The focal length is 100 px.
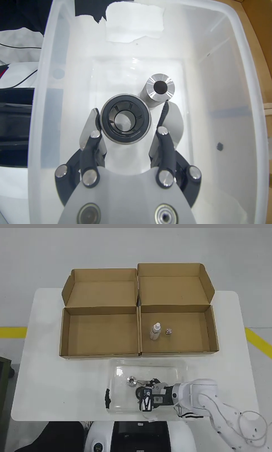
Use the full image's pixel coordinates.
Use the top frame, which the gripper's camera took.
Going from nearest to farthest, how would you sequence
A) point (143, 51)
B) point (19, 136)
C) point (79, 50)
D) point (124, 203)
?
point (124, 203)
point (79, 50)
point (143, 51)
point (19, 136)

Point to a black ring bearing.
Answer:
(125, 121)

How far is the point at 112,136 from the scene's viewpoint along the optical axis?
98 millimetres

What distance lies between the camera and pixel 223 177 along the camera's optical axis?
0.11 metres

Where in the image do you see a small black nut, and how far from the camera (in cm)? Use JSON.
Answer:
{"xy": [219, 146], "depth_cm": 11.7}

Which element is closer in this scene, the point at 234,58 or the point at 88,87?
the point at 234,58

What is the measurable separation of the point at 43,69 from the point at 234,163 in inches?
7.96

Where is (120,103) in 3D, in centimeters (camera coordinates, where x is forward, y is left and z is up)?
(10.8, 1.3, 0.5)

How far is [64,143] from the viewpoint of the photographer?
159mm

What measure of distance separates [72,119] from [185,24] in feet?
0.69

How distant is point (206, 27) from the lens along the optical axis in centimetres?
12.4

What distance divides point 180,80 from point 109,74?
0.13 m

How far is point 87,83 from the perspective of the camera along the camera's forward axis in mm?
176

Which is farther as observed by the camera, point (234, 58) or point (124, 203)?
point (234, 58)

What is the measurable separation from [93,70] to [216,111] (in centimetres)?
19.9

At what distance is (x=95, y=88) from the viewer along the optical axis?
17.6 cm

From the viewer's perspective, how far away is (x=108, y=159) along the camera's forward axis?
0.16m

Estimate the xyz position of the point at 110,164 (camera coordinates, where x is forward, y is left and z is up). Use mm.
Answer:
(159, 34, -89)

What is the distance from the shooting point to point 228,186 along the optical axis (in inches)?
4.01

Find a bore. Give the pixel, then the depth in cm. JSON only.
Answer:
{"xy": [158, 90], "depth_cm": 13.1}
